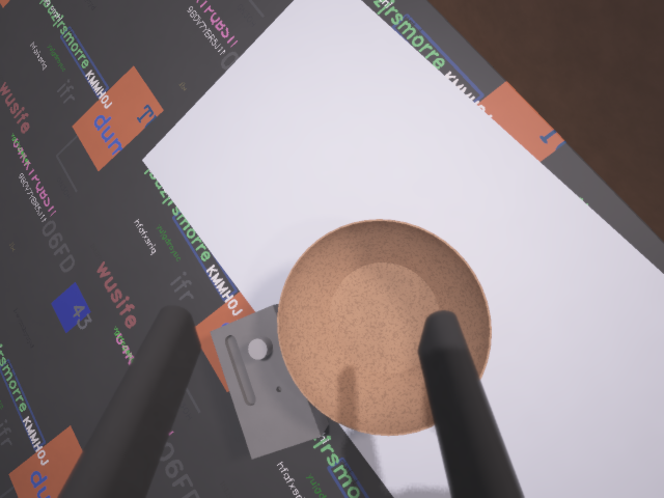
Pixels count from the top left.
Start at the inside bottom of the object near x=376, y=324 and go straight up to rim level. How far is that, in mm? 47
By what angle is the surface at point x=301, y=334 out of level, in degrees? 57
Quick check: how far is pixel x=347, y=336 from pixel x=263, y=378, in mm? 82
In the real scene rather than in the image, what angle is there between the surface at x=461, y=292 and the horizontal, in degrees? 57
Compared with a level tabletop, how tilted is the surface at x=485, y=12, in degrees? 90
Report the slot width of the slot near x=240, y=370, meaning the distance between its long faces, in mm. 11
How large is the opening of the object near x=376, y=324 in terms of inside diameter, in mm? 155
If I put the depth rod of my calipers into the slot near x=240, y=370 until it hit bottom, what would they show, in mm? 5
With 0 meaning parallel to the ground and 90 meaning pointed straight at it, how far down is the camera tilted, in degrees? 75
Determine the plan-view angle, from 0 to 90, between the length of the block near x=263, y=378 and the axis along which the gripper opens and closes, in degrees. 66
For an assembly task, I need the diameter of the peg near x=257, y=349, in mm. 17
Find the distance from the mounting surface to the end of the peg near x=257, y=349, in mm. 12
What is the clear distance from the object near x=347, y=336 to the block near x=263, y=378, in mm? 15
